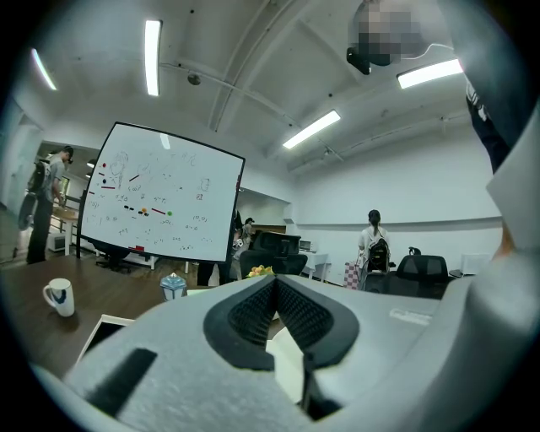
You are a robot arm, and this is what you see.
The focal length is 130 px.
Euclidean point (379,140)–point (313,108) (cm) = 148.5
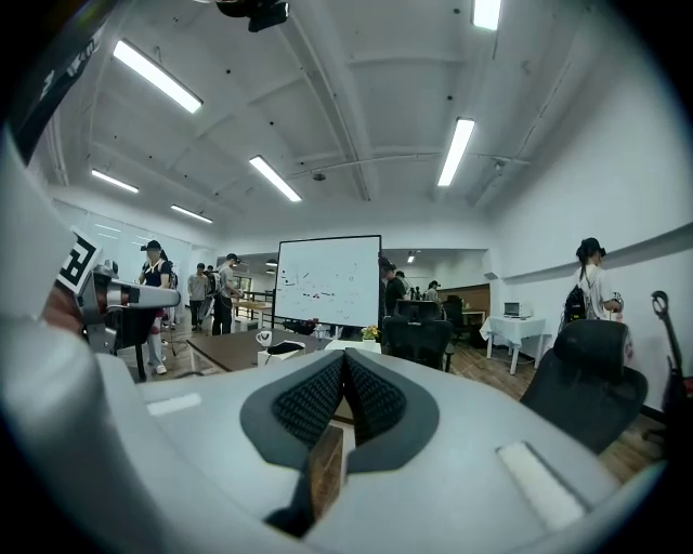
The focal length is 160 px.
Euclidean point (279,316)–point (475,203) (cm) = 425.9
